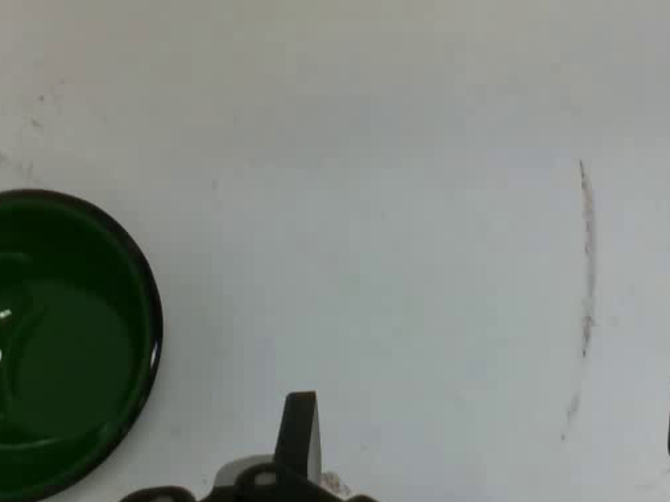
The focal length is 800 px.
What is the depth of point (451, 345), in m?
0.38
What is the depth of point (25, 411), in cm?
38.3
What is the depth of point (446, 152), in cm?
40.0
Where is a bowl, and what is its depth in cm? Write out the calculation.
Position in the image: (37, 351)
Opposite edges: (50, 193), (50, 496)
Span in the image = 496 - 193 = 303 px
True span ≈ 14.3 cm
Distance = focal length × true span / span in the image = 800 × 14.3 / 303 = 37.8 cm
